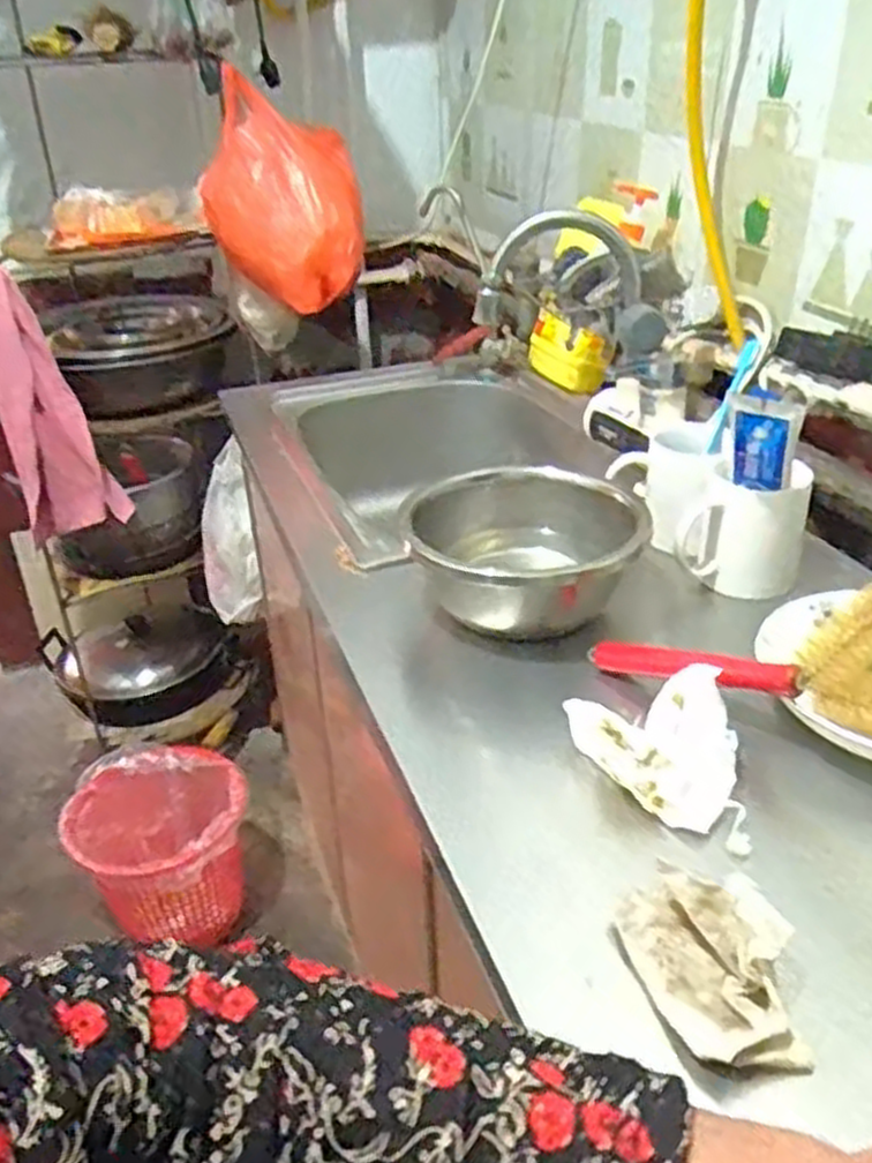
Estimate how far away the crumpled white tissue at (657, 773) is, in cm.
53.8
